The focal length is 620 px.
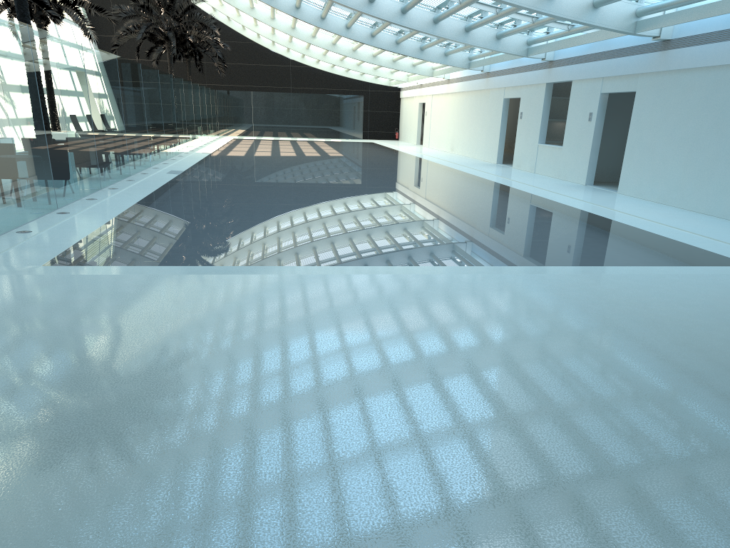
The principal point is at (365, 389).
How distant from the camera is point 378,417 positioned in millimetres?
3580

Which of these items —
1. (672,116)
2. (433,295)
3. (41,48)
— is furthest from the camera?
(672,116)

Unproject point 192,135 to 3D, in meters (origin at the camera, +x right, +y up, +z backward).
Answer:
(-7.51, 11.09, -27.11)

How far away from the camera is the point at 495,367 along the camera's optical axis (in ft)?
14.3

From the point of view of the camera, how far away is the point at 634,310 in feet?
19.0

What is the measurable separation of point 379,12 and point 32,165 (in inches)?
481

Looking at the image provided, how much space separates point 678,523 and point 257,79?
43.0 meters

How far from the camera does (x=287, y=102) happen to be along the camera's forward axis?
129 feet

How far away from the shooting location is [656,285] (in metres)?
6.71

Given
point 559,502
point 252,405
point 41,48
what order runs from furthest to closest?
point 41,48, point 252,405, point 559,502

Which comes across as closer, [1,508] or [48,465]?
[1,508]

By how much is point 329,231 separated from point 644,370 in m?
6.02

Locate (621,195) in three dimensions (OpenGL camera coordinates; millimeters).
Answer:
(6087, 4589, -14721)

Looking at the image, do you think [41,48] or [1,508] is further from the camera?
[41,48]

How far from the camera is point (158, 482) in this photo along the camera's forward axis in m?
2.88

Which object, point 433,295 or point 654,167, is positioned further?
point 654,167

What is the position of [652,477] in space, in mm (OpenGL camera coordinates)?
(1418, -430, -3064)

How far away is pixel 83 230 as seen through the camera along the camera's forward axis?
8.78 metres

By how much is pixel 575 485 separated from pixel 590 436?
56 cm

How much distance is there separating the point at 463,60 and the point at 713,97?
14.1 m

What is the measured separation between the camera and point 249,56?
1541 inches

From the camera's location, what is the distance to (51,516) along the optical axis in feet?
8.60

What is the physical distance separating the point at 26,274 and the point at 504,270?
5.20 m
